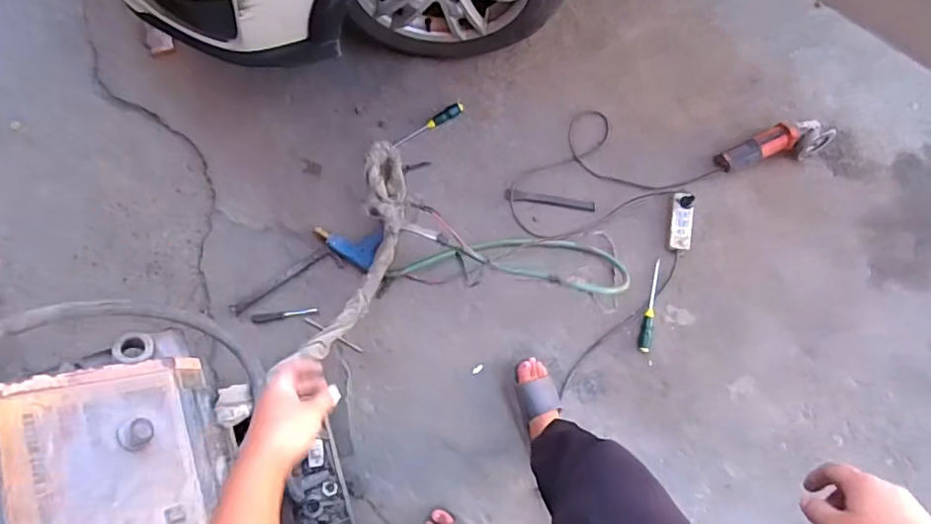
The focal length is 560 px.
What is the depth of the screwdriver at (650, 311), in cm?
142.6
